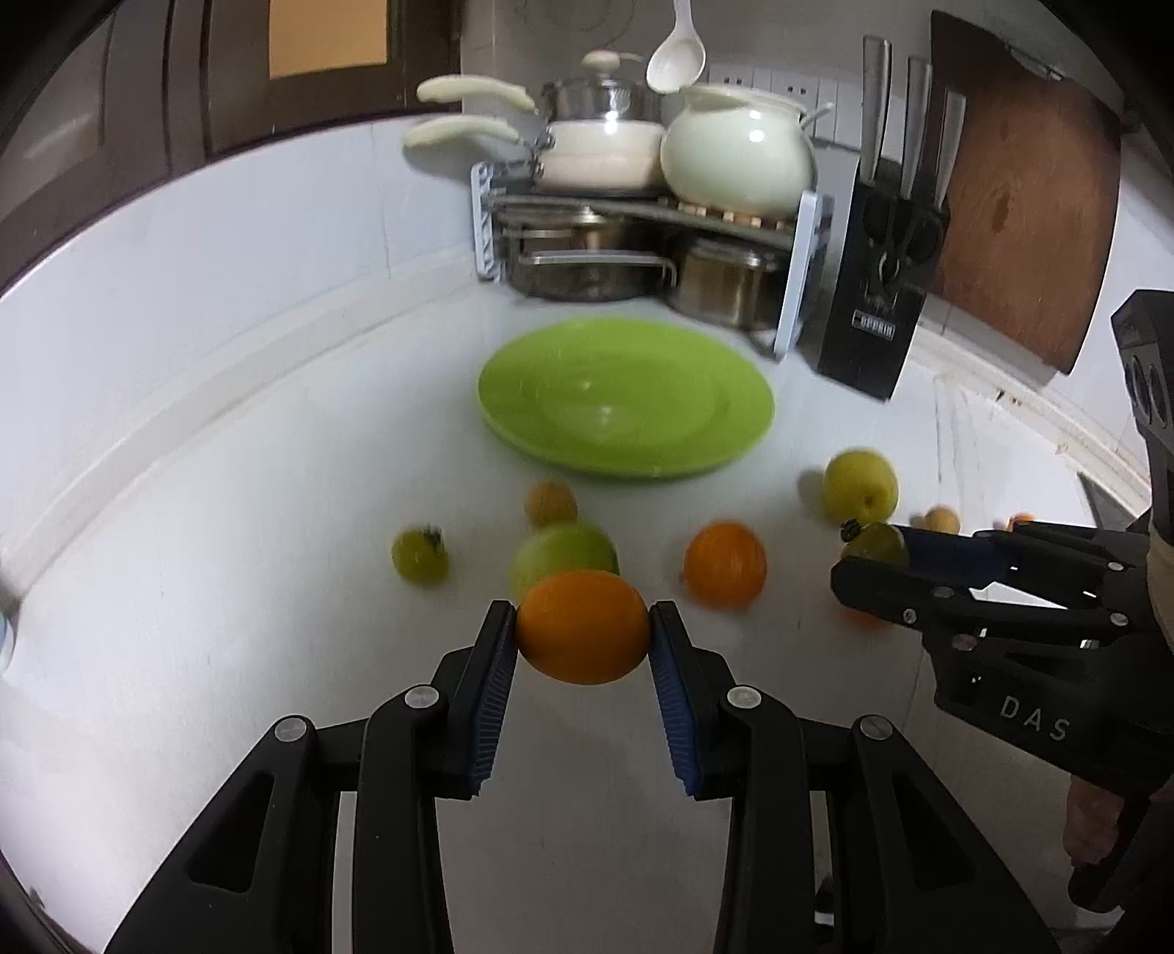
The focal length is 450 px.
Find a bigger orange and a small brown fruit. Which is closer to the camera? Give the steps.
Bigger orange: at (726, 563), depth ≈ 19.0 cm
Small brown fruit: at (551, 503), depth ≈ 23.4 cm
Compare the depths: 19.0 < 23.4
Closer to the camera: bigger orange
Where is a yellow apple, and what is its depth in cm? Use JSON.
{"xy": [861, 486], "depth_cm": 22.0}
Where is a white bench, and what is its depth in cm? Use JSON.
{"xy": [219, 587], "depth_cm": 20.7}
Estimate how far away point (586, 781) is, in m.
0.152
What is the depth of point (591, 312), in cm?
47.6
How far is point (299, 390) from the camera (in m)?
0.366
